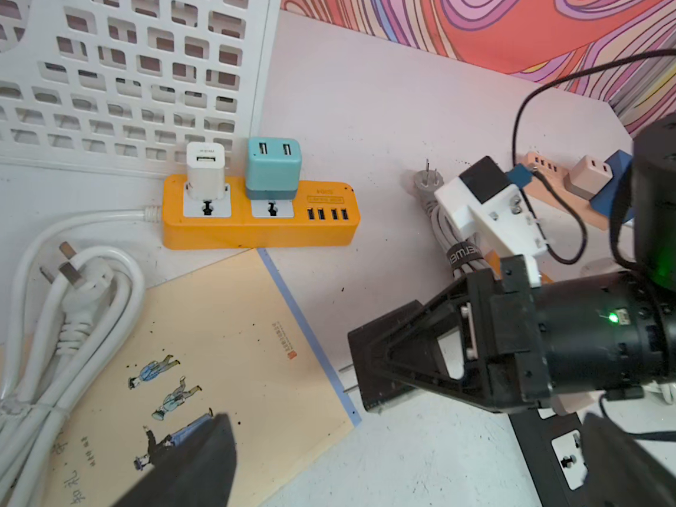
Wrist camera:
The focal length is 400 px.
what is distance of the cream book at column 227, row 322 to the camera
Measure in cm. 32.4 centimeters
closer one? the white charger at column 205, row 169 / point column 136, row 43 point column 136, row 43
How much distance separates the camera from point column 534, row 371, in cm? 18.1 centimeters
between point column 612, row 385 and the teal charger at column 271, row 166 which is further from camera the teal charger at column 271, row 166
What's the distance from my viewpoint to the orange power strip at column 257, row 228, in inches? 13.4 inches
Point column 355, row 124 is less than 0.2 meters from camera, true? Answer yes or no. no
